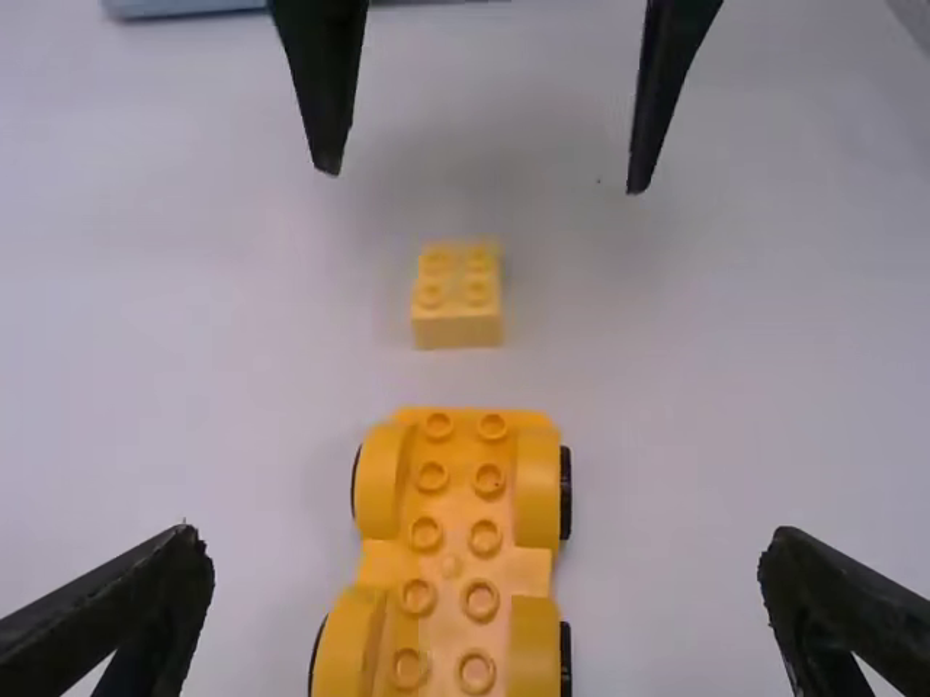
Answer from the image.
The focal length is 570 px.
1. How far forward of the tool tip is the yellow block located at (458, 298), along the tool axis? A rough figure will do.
12 centimeters
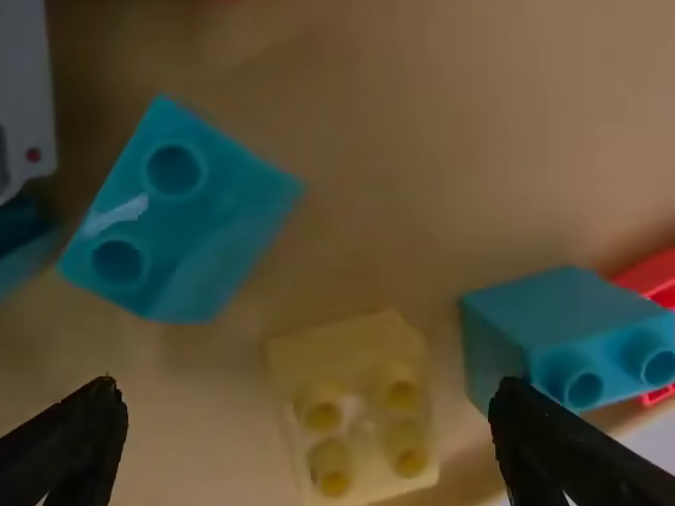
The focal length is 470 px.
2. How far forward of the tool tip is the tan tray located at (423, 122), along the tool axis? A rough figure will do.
3 centimeters
